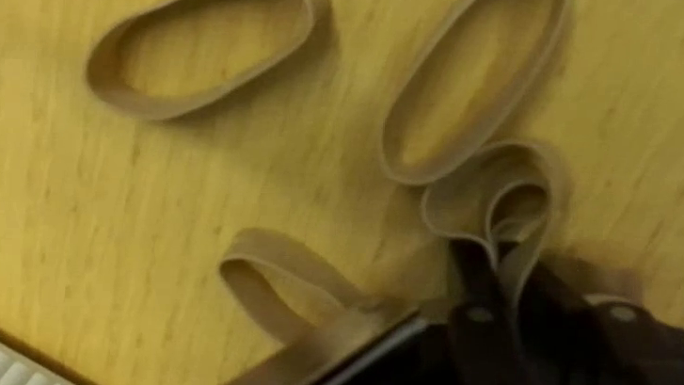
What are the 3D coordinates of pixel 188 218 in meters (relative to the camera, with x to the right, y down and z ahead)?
(-0.039, 0.007, 0.179)

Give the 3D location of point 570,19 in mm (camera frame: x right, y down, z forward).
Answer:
(48, -36, 142)

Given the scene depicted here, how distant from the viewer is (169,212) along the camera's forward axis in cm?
17.9

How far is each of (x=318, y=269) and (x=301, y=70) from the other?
2.02 inches

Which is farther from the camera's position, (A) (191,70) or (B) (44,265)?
(B) (44,265)

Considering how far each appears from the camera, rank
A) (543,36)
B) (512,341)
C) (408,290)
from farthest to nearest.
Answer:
(408,290)
(543,36)
(512,341)

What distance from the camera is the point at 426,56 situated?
0.138 metres

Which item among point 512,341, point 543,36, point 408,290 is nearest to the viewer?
point 512,341

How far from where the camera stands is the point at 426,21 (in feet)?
0.484

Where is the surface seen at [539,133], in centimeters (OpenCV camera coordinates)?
(4.4, -1.3, 15.3)

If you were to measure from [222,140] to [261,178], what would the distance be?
0.013 m

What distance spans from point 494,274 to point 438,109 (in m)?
0.039

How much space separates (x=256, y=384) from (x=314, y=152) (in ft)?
0.235

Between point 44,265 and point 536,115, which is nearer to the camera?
point 536,115

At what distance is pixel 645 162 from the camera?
0.499ft

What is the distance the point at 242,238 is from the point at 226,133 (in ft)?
0.091

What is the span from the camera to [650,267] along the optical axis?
163 millimetres

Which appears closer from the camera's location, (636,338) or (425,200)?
(636,338)

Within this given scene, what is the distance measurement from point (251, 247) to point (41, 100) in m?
0.061

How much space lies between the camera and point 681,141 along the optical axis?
0.149 m

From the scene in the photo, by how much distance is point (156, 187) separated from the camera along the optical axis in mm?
177

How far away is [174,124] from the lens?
0.553ft

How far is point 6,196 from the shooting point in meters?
0.186
